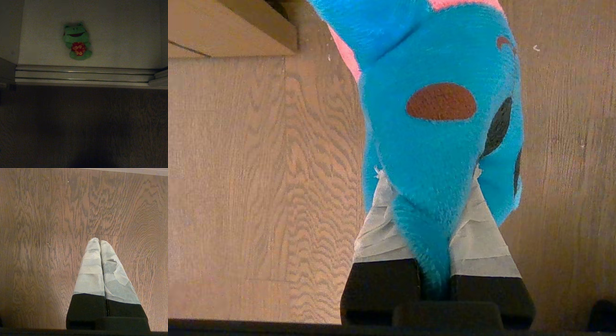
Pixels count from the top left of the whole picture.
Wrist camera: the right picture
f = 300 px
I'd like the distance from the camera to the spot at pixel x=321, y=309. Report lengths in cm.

58.2 cm.

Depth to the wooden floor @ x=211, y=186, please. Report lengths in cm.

57.0 cm.

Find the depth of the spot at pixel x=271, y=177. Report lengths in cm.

55.7 cm.

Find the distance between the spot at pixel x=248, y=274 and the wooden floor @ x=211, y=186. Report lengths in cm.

18.4 cm.

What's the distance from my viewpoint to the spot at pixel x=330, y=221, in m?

0.558 m.

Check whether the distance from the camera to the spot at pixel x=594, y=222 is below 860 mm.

Yep.

